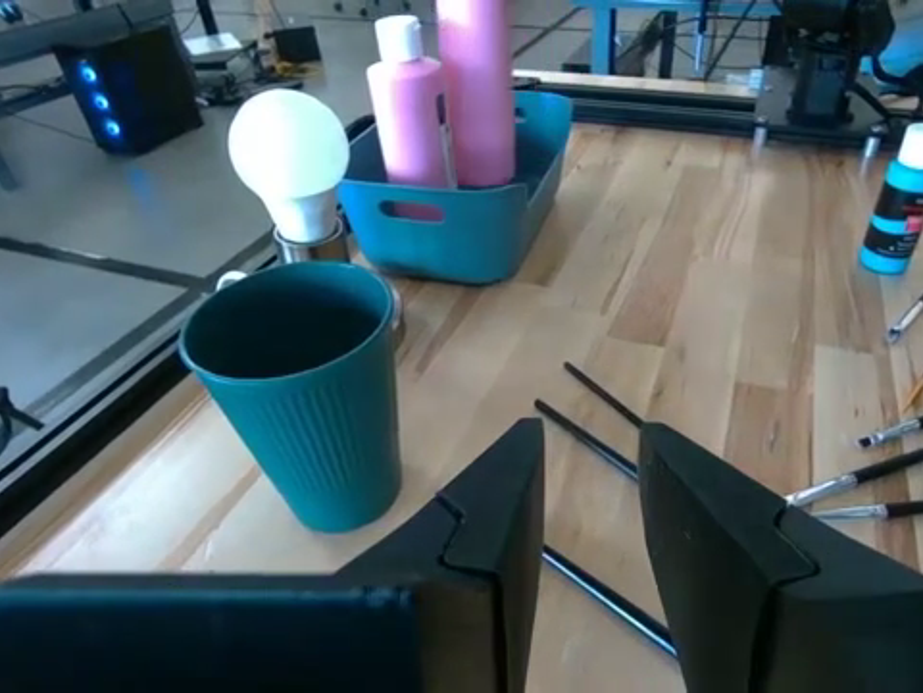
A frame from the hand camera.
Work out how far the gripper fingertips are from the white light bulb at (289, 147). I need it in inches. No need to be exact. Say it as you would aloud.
ten inches

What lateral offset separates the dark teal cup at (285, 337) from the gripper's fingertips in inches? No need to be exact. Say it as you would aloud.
five inches to the left

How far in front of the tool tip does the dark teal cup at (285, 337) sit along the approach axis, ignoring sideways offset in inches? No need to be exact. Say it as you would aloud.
seven inches

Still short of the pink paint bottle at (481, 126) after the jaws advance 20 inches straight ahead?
no

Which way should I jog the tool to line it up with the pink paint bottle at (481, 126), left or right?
left

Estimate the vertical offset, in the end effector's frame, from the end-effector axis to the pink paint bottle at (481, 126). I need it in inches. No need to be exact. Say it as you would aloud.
two inches up

